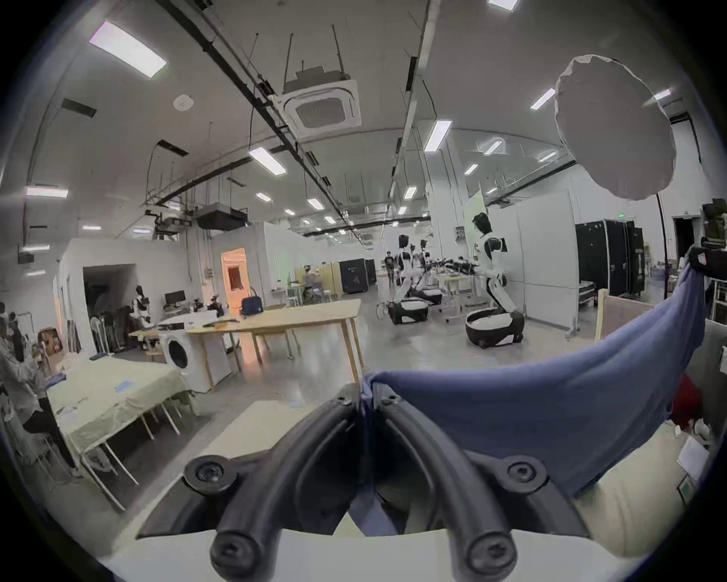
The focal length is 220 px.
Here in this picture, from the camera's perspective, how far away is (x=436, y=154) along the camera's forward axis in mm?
5171

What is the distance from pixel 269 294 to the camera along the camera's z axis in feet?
21.318

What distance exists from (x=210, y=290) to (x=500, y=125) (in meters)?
11.095

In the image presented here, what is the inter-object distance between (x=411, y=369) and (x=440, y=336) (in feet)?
3.212

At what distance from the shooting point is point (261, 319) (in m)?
1.909

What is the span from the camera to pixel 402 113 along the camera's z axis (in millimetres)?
4349

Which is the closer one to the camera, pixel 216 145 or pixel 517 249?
pixel 517 249

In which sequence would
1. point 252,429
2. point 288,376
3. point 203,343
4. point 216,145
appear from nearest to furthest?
point 252,429 → point 203,343 → point 288,376 → point 216,145

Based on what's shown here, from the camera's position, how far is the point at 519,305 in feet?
9.363

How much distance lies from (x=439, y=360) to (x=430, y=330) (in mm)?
1033

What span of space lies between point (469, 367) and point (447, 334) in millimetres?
1020

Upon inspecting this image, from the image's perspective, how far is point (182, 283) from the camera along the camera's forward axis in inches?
219.05

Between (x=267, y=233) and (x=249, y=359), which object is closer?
(x=249, y=359)

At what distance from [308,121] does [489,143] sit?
665.1 centimetres

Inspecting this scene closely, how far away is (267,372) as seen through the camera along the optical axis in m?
2.381

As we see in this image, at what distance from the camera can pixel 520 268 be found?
2.734 meters

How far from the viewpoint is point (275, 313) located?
211.9 centimetres

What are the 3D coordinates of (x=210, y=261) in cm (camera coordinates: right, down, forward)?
(-544.3, -108.9, 637.6)

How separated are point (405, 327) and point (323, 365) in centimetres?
163.7

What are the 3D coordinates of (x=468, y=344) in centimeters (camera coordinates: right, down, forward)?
(128.4, 65.4, 240.6)

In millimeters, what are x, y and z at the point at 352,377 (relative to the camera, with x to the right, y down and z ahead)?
(-120, 893, 2140)

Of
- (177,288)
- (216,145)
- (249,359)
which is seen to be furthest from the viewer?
(177,288)

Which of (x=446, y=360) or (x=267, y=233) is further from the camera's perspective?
(x=267, y=233)
